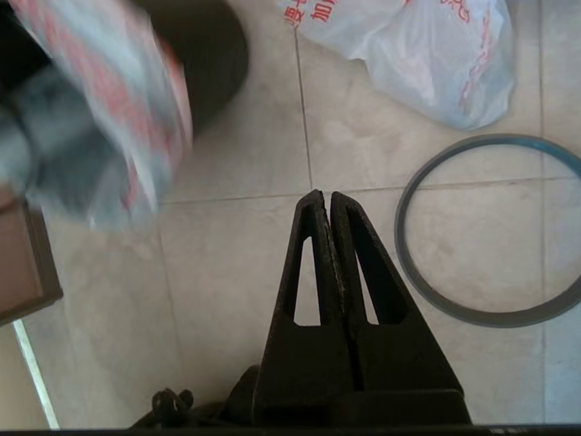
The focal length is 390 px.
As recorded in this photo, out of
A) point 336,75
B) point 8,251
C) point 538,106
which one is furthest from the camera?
point 8,251

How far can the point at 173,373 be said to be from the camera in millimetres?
777

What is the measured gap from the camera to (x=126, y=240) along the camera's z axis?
0.756 meters

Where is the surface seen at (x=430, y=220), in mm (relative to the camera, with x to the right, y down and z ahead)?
(191, 3, 528)

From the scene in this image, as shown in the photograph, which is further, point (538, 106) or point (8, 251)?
point (8, 251)

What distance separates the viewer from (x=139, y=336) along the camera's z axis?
0.793m

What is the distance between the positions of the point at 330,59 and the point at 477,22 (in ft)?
0.647

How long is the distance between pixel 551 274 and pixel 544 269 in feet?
0.034

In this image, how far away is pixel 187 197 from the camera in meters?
0.675

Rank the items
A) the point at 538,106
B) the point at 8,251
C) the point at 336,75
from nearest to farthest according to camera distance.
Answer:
1. the point at 538,106
2. the point at 336,75
3. the point at 8,251

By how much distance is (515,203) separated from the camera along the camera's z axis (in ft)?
1.586

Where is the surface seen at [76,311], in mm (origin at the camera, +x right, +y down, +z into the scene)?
(-465, 204, 856)

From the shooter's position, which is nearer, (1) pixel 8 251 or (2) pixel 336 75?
(2) pixel 336 75

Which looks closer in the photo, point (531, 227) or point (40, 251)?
point (531, 227)

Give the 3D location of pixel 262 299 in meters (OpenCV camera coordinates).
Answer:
(-0.046, 0.137, 0.661)

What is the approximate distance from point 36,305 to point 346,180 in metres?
0.698

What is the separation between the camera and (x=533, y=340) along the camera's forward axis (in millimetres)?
508

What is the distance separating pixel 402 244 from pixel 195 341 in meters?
0.435

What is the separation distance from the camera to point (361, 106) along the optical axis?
530mm

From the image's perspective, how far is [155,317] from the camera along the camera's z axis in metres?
0.766

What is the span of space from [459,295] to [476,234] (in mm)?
89

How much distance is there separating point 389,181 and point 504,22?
22.6 centimetres

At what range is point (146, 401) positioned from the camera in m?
0.828
